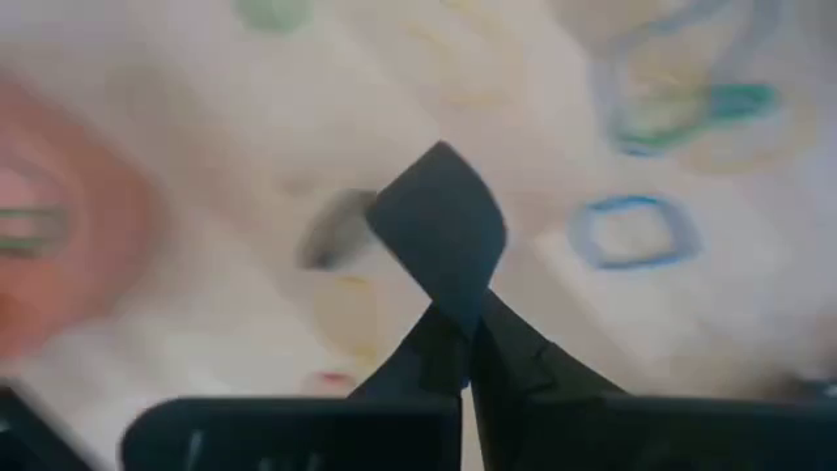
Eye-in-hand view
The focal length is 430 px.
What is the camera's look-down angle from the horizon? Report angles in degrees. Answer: 81°
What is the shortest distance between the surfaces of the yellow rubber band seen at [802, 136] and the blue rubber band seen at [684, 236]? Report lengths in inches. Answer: 0.8 in
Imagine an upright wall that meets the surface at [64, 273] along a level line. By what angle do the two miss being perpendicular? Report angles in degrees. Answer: 8°
